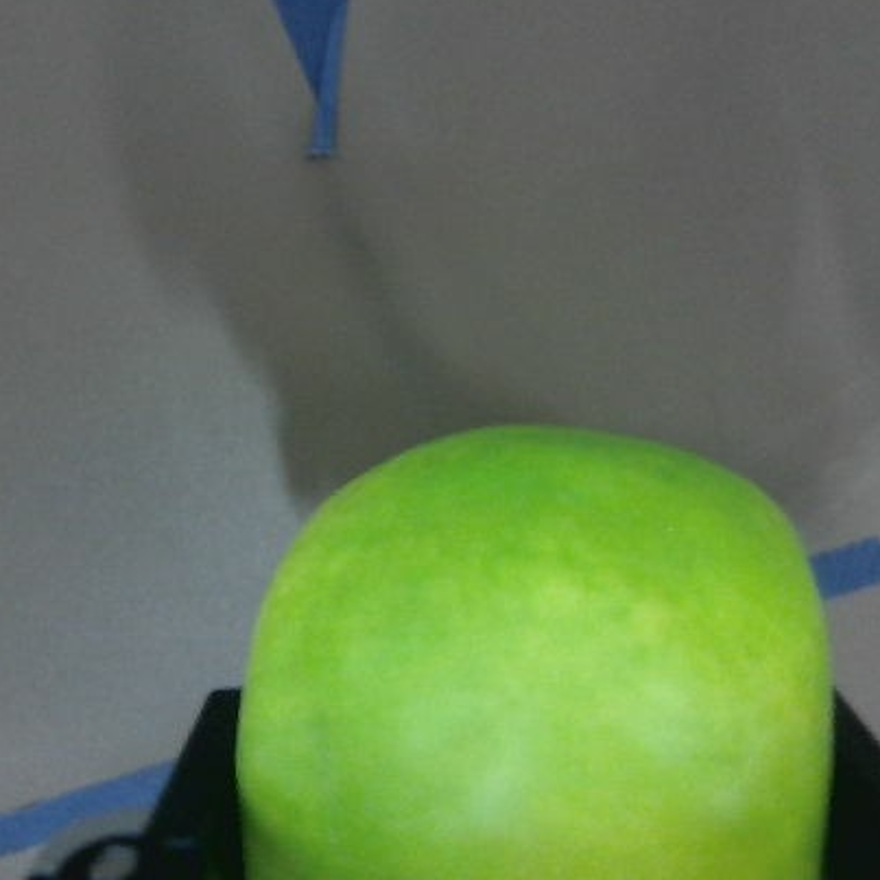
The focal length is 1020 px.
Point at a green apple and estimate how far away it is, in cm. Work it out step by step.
Position in the image: (538, 656)
Edge pixels: (252, 652), (826, 652)
Size in the image = 826 - 252 = 574 px
True size ~ 7.6 cm
Depth = focal length * true size / size in the image = 1020 * 7.6 / 574 = 13.5 cm
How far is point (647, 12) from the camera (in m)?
0.140
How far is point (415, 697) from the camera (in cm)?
12.7
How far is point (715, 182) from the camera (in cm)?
14.9
